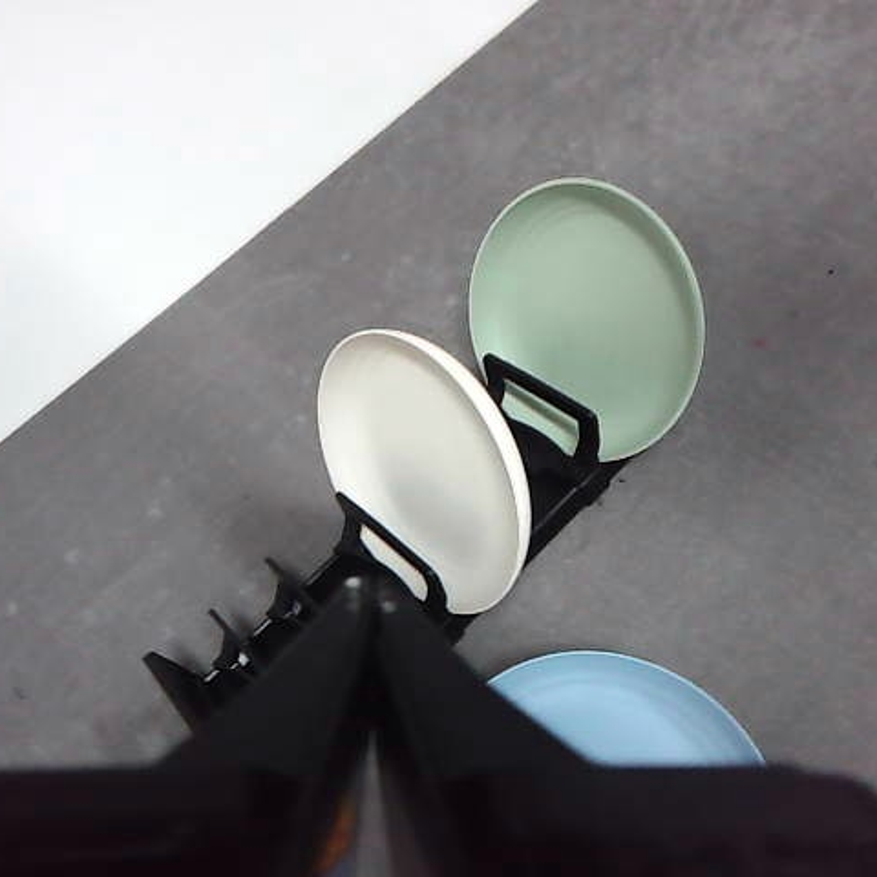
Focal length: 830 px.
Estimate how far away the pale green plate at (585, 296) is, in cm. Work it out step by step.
Actual span ≈ 14.4 cm
Edges: (540, 376), (664, 223)
Apparent span = √((664 - 540)² + (376 - 223)²) = 197 px
Depth = focal length · actual span / apparent span = 830 · 14.4 / 197 = 60.7 cm
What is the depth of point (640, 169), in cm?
81.4
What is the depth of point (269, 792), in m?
0.063
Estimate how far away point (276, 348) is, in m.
0.820
